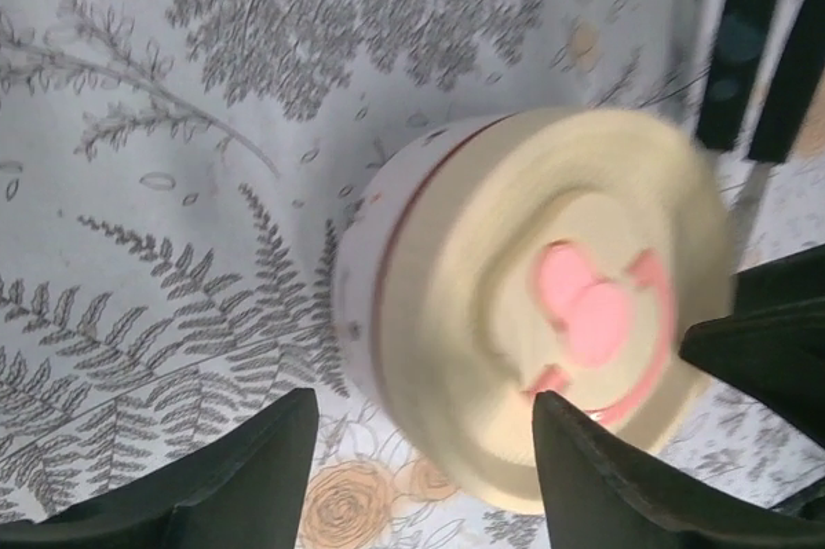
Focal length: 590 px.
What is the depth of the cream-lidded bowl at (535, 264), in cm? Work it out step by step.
Real span ≈ 10.9 cm
Opposite edges: (533, 110), (533, 512)
Span in the image = 512 - 110 = 402 px
Distance = focal length · real span / span in the image = 590 · 10.9 / 402 = 16.0 cm
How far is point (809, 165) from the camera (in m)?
0.297
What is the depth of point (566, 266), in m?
0.153
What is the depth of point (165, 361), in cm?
17.5
